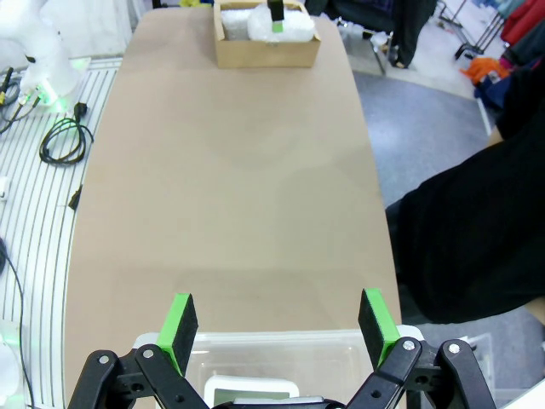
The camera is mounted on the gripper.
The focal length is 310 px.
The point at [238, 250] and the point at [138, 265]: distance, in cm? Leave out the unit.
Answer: 17.4
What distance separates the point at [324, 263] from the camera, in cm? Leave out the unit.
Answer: 53.8
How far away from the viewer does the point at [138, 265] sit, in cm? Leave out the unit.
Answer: 48.6
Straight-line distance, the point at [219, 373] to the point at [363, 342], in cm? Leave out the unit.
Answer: 24.7
